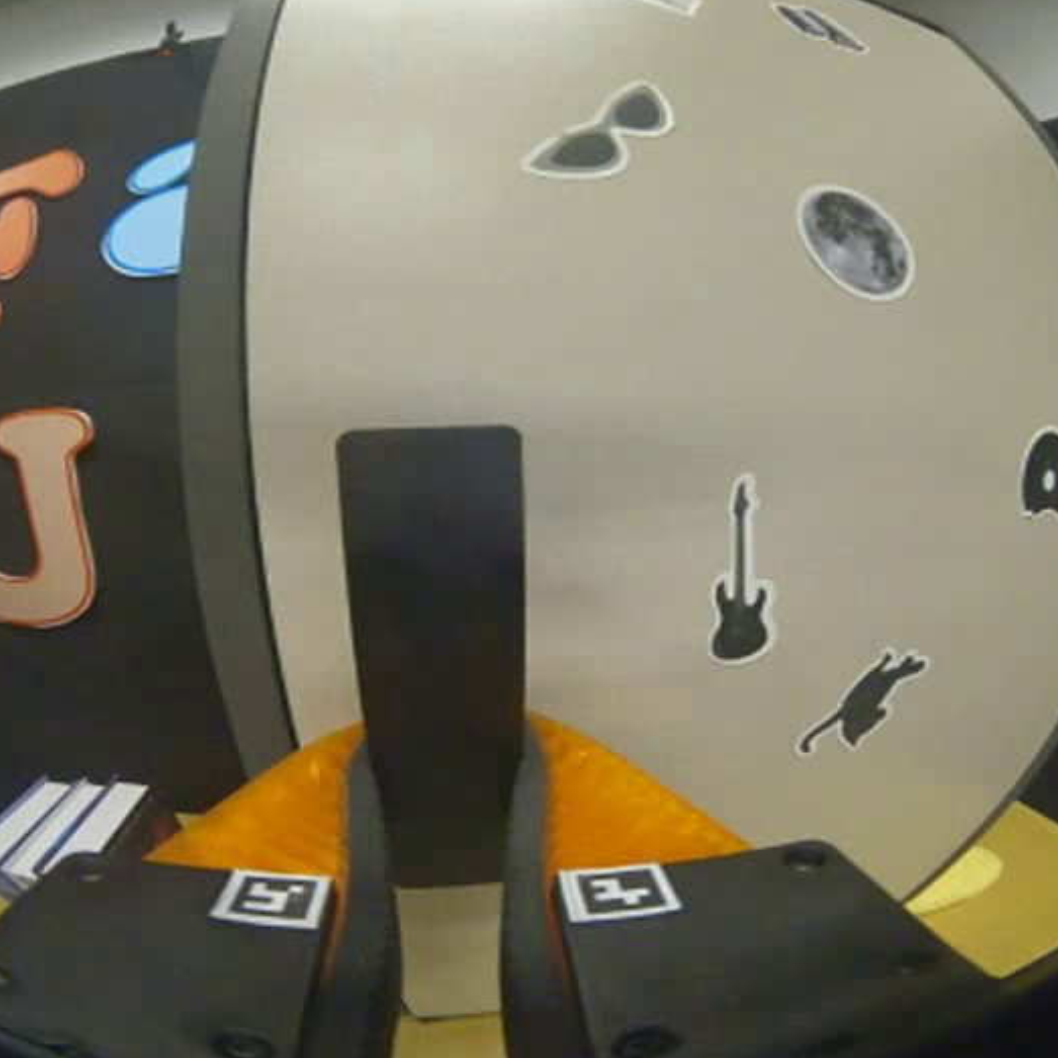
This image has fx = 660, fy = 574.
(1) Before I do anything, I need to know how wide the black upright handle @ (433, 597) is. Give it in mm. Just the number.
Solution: 30
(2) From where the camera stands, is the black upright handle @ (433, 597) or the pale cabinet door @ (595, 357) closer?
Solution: black upright handle
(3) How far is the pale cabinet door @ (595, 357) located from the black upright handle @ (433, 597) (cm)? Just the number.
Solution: 8.0
